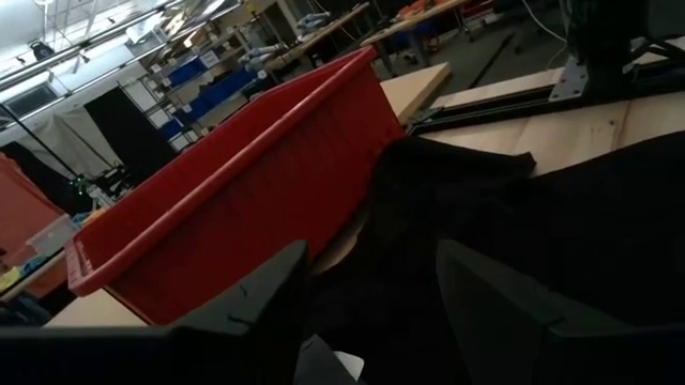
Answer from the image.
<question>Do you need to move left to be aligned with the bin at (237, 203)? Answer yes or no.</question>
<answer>yes</answer>
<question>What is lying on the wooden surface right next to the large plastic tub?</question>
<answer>A piece of dark cloth is lying next to the tub.</answer>
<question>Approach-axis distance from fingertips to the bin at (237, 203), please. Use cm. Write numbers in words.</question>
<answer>thirty-three centimetres</answer>
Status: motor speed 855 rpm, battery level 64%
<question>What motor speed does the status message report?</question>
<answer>855 rpm</answer>
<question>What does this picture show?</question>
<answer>It shows a tilted view of a cluttered workshop or lab, with a big container and dark fabric on a wooden table in front of the gripper's dark fingers.</answer>
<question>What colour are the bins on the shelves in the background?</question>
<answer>The bins on the shelves are blue.</answer>
